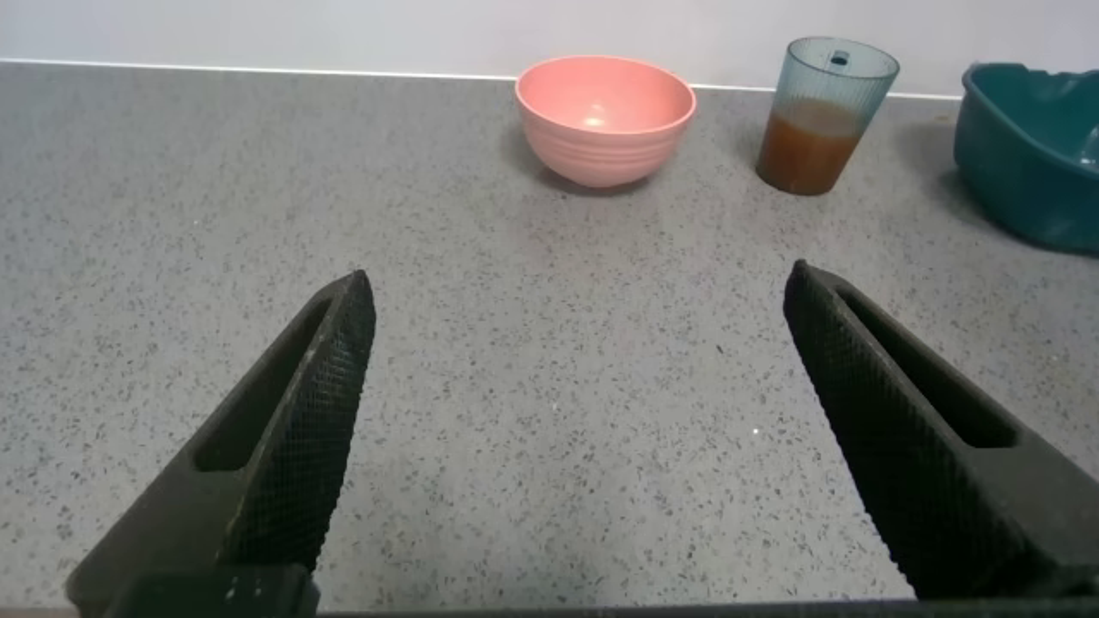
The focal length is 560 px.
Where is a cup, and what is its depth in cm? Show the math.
Location: (830, 114)
Edges: (805, 195), (848, 39)
Size in pixels = √((848 − 805)² + (195 − 39)²) = 162 px
True size ≈ 13.0 cm
Distance from the camera = focal length × true size / size in pixels = 560 × 13.0 / 162 = 44.9 cm
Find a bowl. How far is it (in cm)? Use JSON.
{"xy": [605, 117], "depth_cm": 52.0}
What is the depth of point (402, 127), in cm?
54.5
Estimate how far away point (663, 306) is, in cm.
38.1
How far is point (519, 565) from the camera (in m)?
0.256
